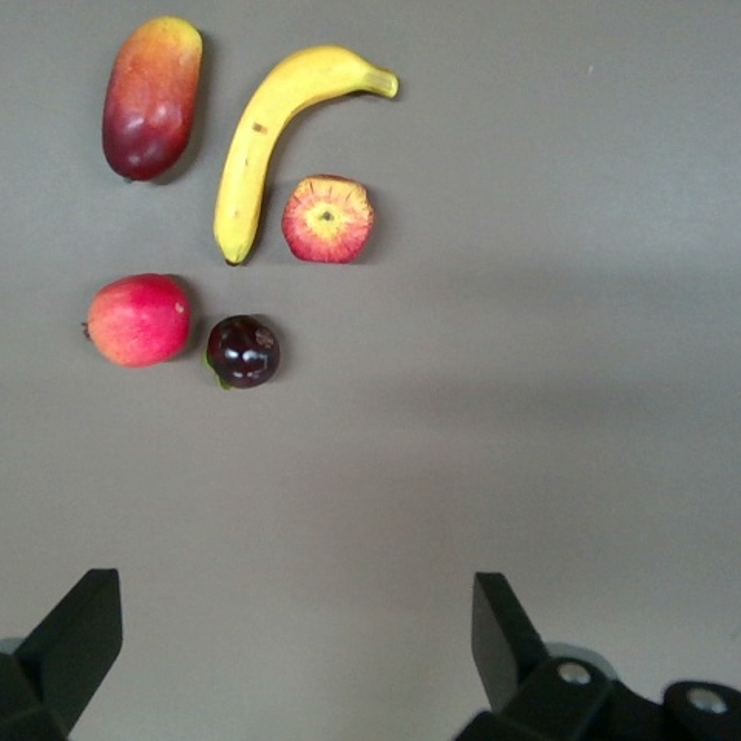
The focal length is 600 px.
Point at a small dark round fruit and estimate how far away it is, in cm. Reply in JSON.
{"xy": [241, 351], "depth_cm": 47.6}
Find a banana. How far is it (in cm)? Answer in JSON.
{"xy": [314, 76], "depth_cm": 44.0}
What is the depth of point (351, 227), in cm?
43.6
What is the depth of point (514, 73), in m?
0.46
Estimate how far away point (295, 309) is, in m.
0.52
